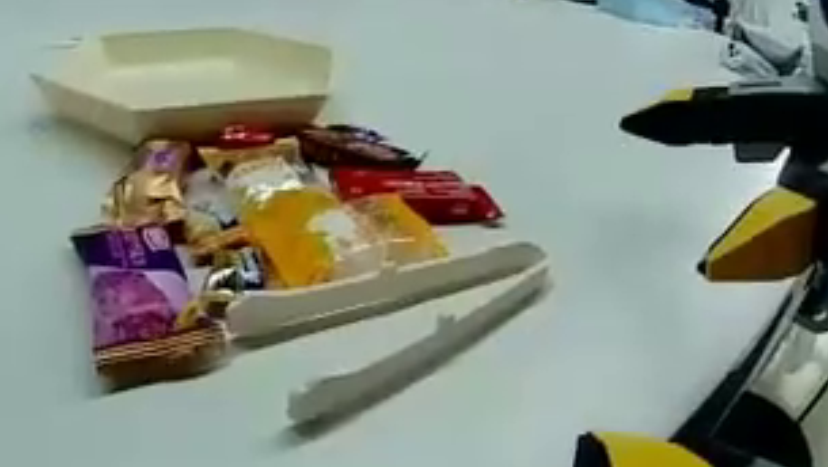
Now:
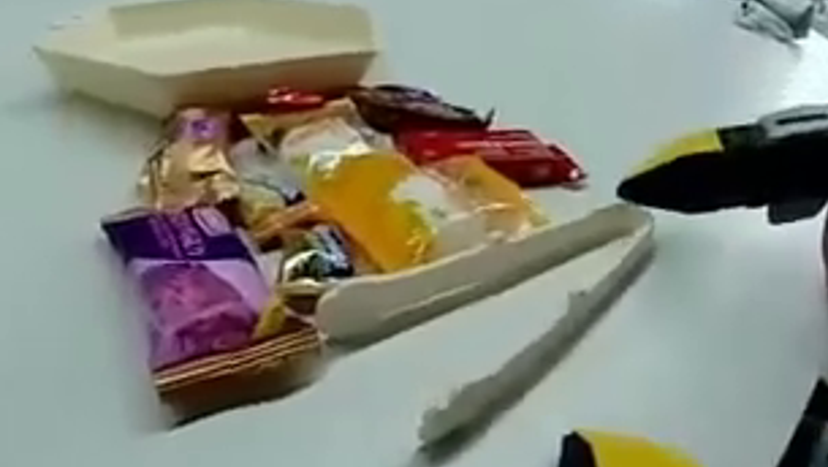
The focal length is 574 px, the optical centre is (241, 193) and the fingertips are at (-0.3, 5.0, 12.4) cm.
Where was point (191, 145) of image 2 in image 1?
[151, 173]
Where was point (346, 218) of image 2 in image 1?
[268, 243]
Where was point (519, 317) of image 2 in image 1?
[402, 333]
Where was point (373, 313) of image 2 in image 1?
[272, 321]
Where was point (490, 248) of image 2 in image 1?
[383, 274]
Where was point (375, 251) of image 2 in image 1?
[285, 271]
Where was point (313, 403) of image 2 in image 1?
[214, 385]
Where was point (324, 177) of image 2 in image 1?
[256, 208]
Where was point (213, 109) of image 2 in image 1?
[176, 141]
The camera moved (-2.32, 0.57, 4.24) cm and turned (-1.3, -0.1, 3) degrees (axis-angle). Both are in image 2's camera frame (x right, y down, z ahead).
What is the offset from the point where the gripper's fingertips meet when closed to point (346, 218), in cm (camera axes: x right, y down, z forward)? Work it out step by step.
Same point in image 1: (268, 243)
Lens distortion: small
With the camera's turn undone = (268, 243) rotated by (1.3, 0.1, -3) degrees = (271, 228)
Parallax in x = 271 - 346 = -75 px
Pixels from centre = 271 - 241 = 30 px
Depth = (focal length * move right - pixels from centre * move ahead) / parallax = (574 * (-2.32) - 30 * 4.24) / (-75) = (-1331.68 - 127.2) / (-75) = -1458.88 / (-75) = 19.5 cm
Right of the camera = (x - centre x) * depth / focal length = (346 - 241) * 19.5 / 574 = 3.6 cm
Down from the camera = (y - centre y) * depth / focal length = (218 - 193) * 19.5 / 574 = 0.8 cm
From the fingertips = (right, down, depth) - fingertips = (3.6, 0.8, 19.5) - (-0.3, 5.0, 12.4) = (3.9, -4.2, 7.1) cm
Would the fingertips close on that exact spot? no
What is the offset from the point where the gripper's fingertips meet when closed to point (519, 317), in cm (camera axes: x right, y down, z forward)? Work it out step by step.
Same point in image 1: (402, 333)
Lens distortion: too large to triangulate
Depth ≈ 15.8 cm
Right of the camera ≈ 8.5 cm
Down from the camera ≈ 3.8 cm
From the fingertips = (right, down, depth) - fingertips = (8.5, 3.8, 15.8) - (-0.3, 5.0, 12.4) = (8.8, -1.2, 3.4) cm
Would the fingertips close on that exact spot? no
